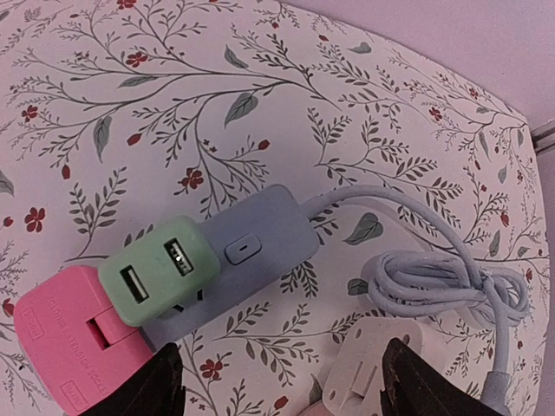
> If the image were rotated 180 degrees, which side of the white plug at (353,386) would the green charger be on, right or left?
right
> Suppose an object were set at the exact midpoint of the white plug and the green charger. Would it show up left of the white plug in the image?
yes
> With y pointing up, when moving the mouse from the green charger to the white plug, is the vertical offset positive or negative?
negative
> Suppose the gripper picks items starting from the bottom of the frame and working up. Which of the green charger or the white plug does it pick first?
the white plug
